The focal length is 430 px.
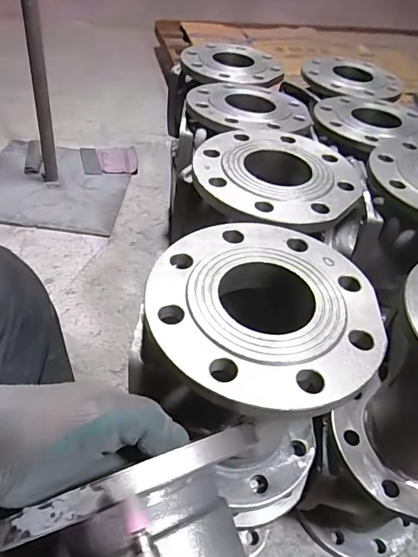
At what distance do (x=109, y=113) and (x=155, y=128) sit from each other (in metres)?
0.16

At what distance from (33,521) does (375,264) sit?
18.13 inches

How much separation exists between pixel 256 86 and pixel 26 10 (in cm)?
55.7

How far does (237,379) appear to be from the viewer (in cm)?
29.4

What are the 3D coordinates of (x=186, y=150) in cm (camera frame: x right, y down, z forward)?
(-3.5, -19.5, 65.1)

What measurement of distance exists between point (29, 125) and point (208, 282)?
4.589ft

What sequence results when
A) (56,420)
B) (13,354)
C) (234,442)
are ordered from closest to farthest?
(56,420), (234,442), (13,354)

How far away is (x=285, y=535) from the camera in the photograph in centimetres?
62.7

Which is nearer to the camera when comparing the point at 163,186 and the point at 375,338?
the point at 375,338

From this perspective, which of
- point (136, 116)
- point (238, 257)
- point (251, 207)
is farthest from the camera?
point (136, 116)

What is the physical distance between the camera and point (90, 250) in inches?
39.50

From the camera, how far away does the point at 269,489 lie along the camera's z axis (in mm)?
436

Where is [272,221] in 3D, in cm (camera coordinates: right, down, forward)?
(6.3, -5.7, 42.7)

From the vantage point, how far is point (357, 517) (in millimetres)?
597

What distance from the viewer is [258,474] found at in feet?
1.49

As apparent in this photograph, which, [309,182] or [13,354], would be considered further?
[309,182]

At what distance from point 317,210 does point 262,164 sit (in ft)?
0.34

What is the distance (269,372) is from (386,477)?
0.27 metres

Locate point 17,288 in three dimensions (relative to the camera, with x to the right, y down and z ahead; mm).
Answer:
(-139, 7, 310)

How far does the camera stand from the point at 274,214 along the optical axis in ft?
1.42

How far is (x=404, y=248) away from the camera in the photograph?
52.7 cm

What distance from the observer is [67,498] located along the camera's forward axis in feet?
0.77

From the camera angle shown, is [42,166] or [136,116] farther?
[136,116]
